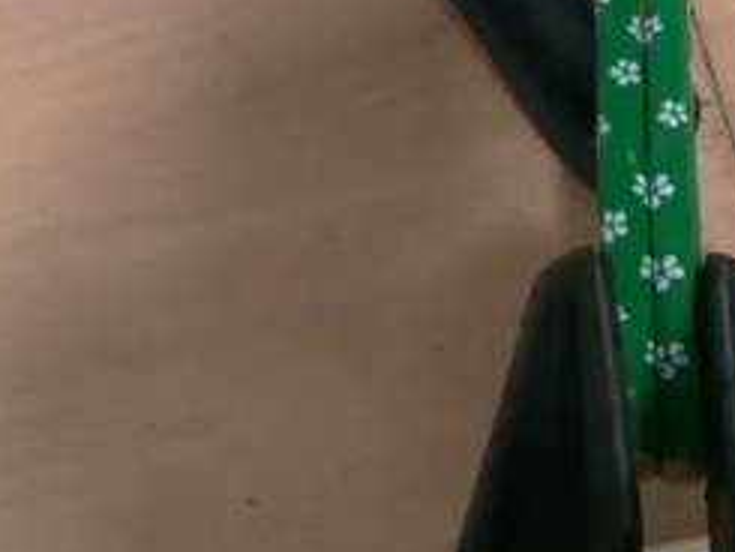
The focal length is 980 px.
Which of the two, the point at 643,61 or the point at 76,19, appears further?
the point at 76,19

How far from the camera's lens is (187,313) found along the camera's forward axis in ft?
0.547

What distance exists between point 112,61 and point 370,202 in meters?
0.060

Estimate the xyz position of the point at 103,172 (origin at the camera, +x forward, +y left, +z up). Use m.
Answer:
(0.183, 0.044, 0.018)

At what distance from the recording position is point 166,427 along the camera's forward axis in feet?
0.524

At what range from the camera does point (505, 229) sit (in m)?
0.156

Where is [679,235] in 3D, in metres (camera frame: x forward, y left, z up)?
(0.126, -0.041, 0.006)

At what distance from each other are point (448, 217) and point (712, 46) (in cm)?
5.3

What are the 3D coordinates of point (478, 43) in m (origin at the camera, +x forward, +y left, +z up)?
(0.171, -0.019, 0.040)

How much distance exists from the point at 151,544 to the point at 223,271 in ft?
0.144

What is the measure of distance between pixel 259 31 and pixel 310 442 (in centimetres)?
7.7

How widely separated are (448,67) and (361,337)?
0.163 feet

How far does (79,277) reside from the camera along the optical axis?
6.89 inches

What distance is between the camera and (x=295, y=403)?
0.510ft

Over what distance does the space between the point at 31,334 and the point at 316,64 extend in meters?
0.065

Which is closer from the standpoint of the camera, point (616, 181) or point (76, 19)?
point (616, 181)

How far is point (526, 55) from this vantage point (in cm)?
15.8

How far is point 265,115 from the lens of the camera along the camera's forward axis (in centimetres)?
17.8

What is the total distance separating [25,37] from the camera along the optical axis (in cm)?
20.1

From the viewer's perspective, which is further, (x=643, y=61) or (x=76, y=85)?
(x=76, y=85)

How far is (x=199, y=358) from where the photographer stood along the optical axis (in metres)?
0.163
